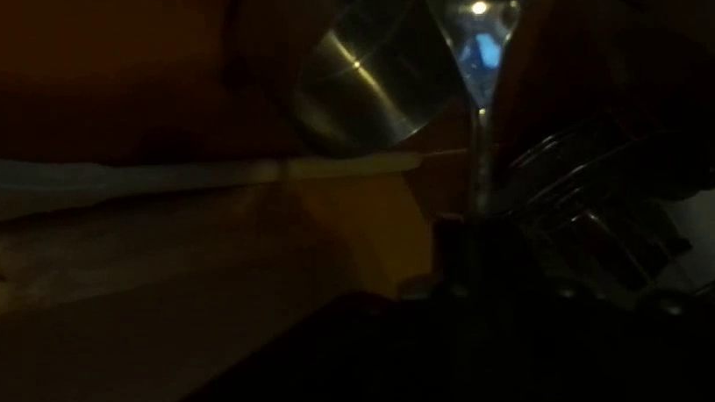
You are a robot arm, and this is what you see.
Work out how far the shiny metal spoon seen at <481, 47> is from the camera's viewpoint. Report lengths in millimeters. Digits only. 143
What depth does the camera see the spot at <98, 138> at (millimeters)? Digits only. 262
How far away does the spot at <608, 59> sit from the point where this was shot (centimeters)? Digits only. 39.7
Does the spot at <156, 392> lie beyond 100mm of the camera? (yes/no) yes
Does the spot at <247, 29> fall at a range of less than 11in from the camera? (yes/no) yes
